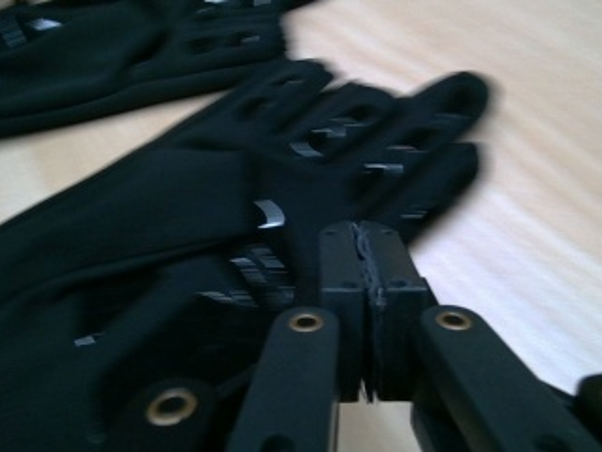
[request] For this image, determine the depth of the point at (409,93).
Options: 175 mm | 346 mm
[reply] 175 mm
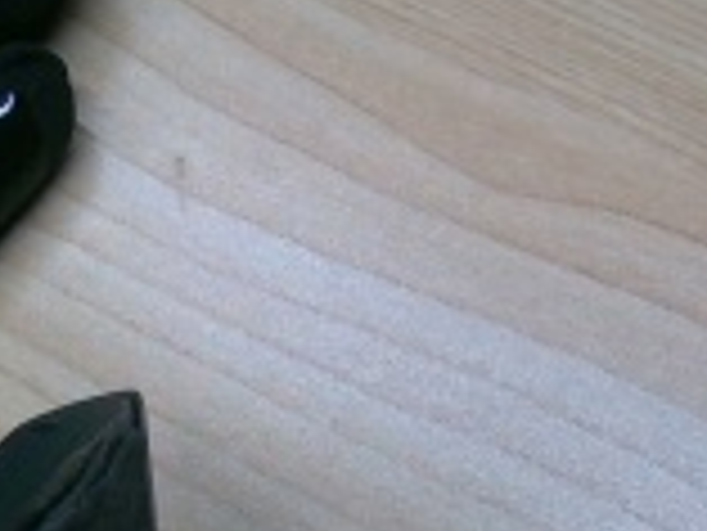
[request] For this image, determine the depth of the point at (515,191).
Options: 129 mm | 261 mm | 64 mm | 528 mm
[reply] 129 mm
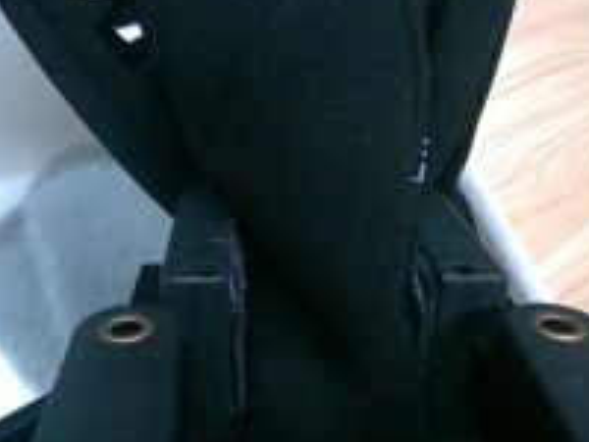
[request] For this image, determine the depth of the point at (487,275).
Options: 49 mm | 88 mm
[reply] 88 mm
